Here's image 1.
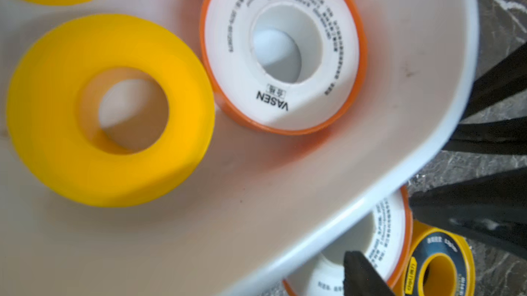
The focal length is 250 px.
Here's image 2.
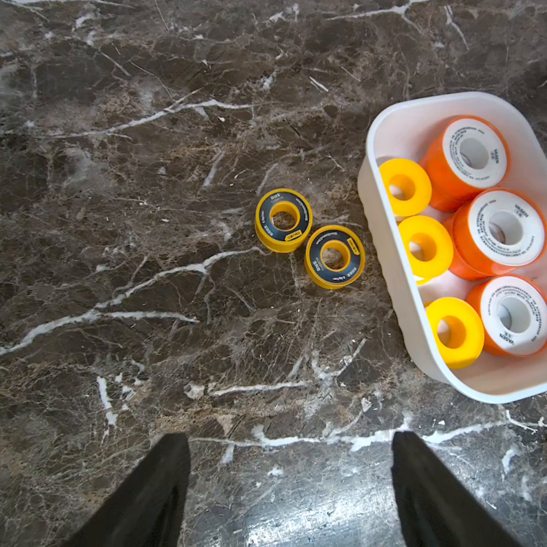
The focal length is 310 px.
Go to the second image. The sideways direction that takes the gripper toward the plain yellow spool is right.
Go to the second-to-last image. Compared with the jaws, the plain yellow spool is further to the left in the image.
